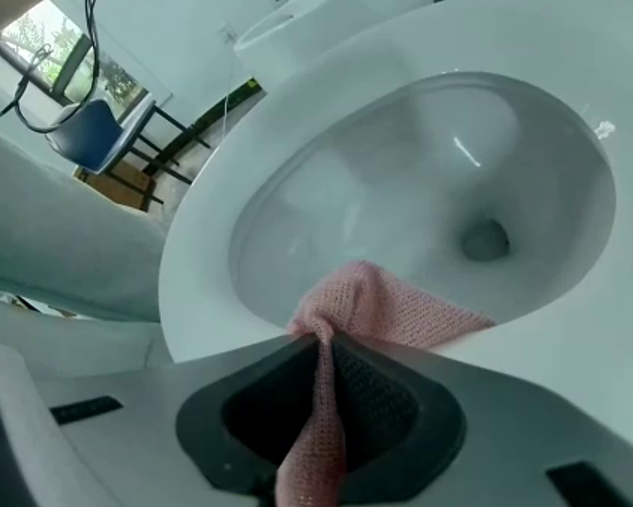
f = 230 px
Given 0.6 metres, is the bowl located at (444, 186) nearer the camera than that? yes
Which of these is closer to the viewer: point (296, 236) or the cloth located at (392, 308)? the cloth located at (392, 308)
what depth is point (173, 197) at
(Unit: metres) 1.191 metres
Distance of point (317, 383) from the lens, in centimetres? 10.3 centimetres
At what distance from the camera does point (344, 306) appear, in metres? 0.113 metres
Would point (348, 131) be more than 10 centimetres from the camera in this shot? yes
